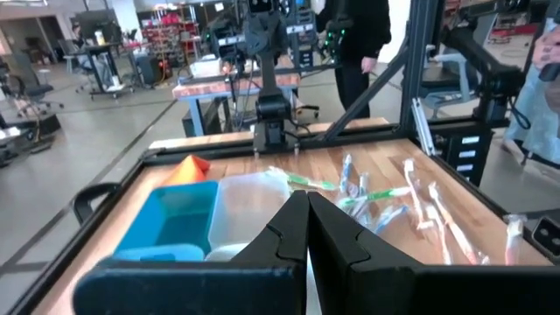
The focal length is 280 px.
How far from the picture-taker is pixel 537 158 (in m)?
2.071

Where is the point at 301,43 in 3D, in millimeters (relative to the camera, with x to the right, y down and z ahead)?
(37, -219, 531)

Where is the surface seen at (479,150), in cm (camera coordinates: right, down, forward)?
(55.6, -2.8, 79.1)

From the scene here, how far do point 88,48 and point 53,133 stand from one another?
178.1 centimetres

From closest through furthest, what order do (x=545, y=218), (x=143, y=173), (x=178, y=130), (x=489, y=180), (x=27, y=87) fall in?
1. (x=545, y=218)
2. (x=143, y=173)
3. (x=489, y=180)
4. (x=178, y=130)
5. (x=27, y=87)

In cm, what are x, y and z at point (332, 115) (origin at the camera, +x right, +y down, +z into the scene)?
(61.3, -53.6, 339.4)

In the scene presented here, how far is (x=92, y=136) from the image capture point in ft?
12.006

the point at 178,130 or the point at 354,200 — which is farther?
the point at 178,130

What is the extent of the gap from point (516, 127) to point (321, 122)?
1738 mm

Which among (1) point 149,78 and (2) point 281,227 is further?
(1) point 149,78

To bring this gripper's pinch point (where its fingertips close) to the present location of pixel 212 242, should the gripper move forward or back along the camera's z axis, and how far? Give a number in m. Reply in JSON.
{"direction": "forward", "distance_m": 0.289}

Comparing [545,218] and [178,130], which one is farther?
[178,130]

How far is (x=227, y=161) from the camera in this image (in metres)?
0.761

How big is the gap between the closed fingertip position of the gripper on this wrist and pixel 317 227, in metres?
0.025

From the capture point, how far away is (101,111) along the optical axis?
466.7 cm

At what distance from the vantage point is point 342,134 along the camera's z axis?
80.8 cm

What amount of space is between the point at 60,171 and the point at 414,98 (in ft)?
10.946

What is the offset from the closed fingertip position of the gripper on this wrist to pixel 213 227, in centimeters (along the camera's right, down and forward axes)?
(-11.3, 8.3, 32.3)

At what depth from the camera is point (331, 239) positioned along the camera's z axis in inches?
2.80

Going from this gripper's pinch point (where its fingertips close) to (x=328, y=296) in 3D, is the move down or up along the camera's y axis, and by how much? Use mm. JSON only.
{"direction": "down", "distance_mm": 18}

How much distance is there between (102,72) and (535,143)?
20.843 ft

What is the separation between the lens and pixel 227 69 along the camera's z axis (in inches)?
72.02

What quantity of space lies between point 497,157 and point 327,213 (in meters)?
2.834

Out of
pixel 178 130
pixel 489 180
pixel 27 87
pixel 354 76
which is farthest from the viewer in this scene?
pixel 27 87

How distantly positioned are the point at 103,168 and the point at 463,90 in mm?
3291

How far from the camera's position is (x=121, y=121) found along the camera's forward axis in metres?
4.113

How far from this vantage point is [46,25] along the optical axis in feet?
15.751
